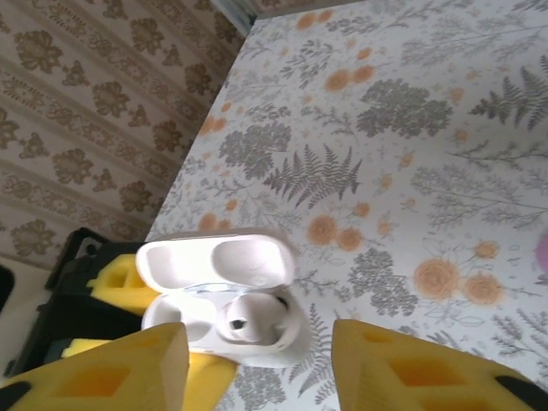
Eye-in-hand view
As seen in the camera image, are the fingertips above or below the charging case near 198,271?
Below.

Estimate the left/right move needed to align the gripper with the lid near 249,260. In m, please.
Left 0.003 m.

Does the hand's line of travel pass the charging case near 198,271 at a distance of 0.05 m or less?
Yes.

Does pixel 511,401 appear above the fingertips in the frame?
No.

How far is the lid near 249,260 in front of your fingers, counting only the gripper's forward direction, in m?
0.031 m.

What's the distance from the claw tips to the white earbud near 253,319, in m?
0.022 m.

